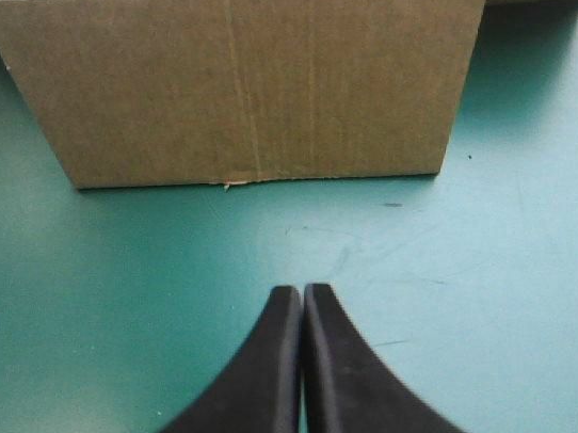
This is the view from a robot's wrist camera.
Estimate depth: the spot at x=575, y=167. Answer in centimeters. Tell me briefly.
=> Roughly 25.5 cm.
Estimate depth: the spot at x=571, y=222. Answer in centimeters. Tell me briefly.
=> Roughly 24.4 cm.
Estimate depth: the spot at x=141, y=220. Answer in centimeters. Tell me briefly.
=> Roughly 25.0 cm.
